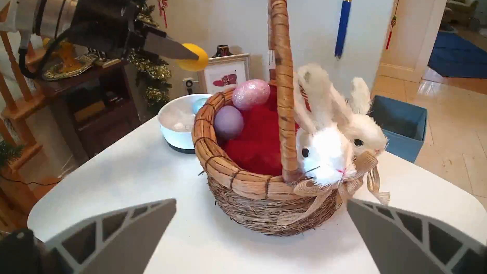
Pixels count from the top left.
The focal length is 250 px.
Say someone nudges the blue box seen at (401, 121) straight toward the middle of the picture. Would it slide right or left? left
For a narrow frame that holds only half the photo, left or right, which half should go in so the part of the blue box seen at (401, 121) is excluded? left
